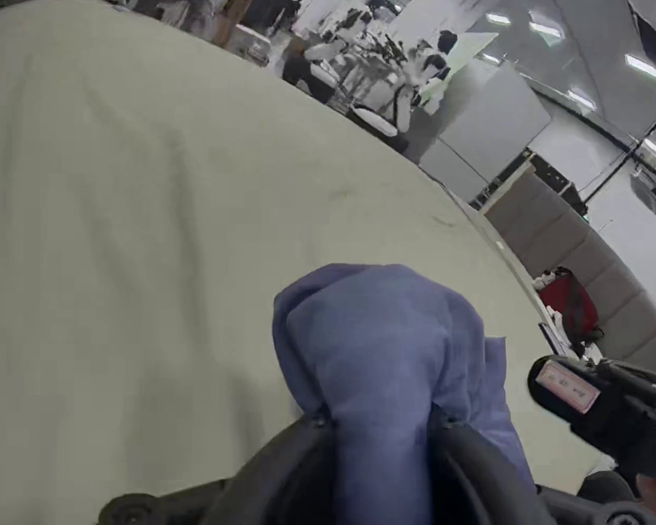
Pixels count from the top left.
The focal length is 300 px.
The point at (349, 368) has a depth from the camera of 0.095 m.
Looking through the camera, the point at (429, 52) is about 2.376 m away.
In camera coordinates, the point at (160, 95) has a depth of 0.352 m.
distance from the point at (349, 368) to the point at (587, 238) is roughly 1.305 m
Of the point at (612, 198) and the point at (587, 238), the camera is closer to the point at (587, 238).
Comparing the point at (357, 94) with the point at (568, 255), the nearer to the camera is the point at (568, 255).
